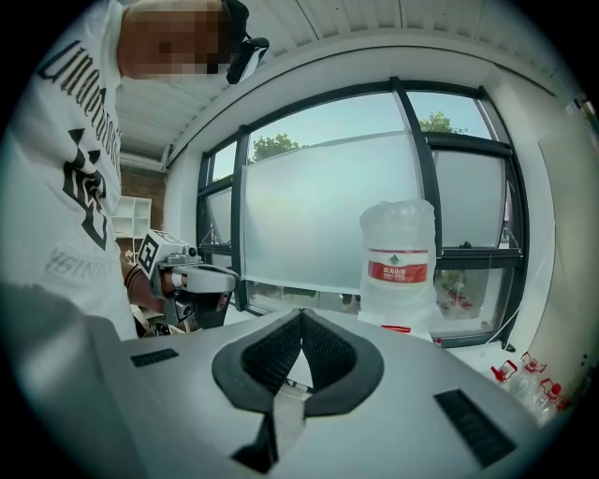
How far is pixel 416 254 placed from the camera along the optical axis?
13.87 inches

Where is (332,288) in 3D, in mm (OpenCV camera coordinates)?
(248, 397, 1092)

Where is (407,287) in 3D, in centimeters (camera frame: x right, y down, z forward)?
(32.1, 14.7, 36.0)

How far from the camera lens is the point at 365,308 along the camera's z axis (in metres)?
0.501

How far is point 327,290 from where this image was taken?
1.110 meters

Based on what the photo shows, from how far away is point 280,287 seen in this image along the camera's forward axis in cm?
137.3

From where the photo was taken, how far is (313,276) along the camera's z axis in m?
1.171

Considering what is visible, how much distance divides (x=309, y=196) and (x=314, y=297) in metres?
0.889

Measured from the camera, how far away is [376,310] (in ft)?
1.441

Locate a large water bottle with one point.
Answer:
(401, 258)

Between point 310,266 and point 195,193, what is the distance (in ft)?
6.651

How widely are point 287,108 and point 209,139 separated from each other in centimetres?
125.6

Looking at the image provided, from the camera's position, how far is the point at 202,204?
6.064 feet

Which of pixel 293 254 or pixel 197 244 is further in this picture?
pixel 197 244

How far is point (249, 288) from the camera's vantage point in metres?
1.541

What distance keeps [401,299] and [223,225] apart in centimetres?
188.5

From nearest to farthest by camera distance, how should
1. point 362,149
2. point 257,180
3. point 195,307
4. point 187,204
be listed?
1. point 195,307
2. point 362,149
3. point 257,180
4. point 187,204

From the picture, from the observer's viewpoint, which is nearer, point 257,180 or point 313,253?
point 313,253
